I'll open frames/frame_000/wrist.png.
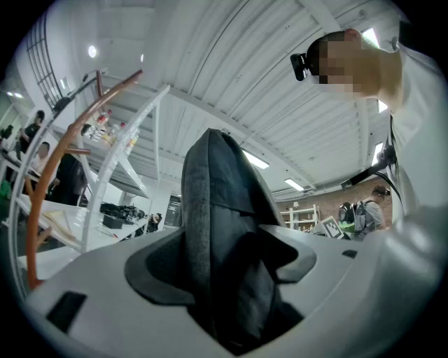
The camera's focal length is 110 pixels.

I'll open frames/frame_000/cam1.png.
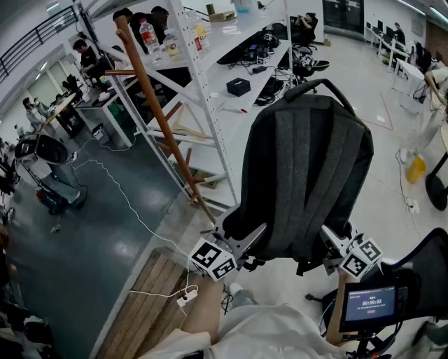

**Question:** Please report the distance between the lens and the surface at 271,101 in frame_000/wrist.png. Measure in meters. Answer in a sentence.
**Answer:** The depth is 1.18 metres.

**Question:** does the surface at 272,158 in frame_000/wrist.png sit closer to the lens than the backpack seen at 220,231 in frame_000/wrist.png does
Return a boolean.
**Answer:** false

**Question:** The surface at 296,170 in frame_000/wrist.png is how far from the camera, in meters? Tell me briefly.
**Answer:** Close to 2.29 metres.

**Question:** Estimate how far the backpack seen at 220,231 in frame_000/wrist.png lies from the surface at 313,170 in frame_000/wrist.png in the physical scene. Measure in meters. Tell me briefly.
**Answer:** Approximately 3.28 metres.

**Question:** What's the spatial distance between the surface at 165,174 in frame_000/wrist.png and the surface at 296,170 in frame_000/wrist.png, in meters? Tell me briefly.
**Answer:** Approximately 3.99 metres.

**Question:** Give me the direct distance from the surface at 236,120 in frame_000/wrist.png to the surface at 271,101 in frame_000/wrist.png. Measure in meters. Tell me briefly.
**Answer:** approx 0.60 metres

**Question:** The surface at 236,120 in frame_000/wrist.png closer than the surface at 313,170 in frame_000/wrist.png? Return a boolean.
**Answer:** true

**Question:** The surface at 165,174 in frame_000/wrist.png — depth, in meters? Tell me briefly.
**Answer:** 3.42 metres, roughly.

